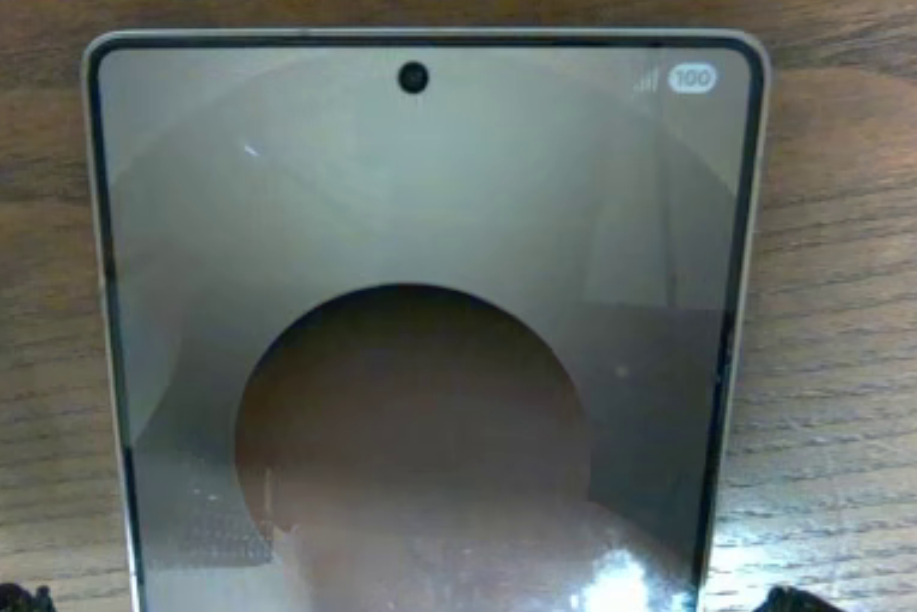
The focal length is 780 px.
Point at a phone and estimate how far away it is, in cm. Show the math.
Position in the image: (423, 214)
Opposite edges: (116, 411), (726, 406)
Size in pixels = sqrt((726 - 116)^2 + (411 - 406)^2) = 610 px
Real size: about 8.5 cm
Distance = focal length * real size / size in pixels = 780 * 8.5 / 610 = 10.9 cm
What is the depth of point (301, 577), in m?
0.115
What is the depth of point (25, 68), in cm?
10.0
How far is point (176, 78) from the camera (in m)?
0.098
